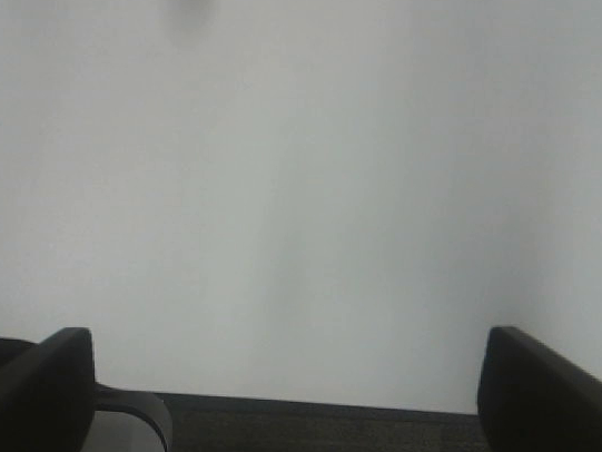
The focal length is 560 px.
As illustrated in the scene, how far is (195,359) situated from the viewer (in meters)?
0.34

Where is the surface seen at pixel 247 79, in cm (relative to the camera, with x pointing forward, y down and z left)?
(34.7, -9.1, 3.3)

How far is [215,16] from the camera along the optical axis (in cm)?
34.6

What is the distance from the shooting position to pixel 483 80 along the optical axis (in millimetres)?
368

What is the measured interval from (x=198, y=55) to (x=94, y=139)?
0.269ft

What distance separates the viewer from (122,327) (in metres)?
0.33

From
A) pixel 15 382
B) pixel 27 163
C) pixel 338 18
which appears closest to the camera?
pixel 15 382

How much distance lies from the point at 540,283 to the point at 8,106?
347 millimetres

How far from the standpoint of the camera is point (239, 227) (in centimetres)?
34.3

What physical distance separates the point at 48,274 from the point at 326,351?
173 millimetres

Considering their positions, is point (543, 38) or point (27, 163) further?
point (543, 38)

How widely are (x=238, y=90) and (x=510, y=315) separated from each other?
0.23 m

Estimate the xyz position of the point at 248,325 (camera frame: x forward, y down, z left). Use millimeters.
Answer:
(341, 61, 32)

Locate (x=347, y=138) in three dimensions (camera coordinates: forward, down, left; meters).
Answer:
(0.354, -0.056, -0.030)

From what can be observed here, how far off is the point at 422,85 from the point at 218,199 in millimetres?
151

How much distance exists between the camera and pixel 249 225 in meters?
0.34

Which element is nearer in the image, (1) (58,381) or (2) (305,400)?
(1) (58,381)

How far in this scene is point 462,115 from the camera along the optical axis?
365 mm

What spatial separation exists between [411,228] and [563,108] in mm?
131

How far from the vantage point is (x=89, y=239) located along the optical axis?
0.33 metres

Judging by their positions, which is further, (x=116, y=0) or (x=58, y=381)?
(x=116, y=0)

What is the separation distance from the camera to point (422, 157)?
0.36 metres

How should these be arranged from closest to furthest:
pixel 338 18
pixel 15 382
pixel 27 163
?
pixel 15 382 < pixel 27 163 < pixel 338 18
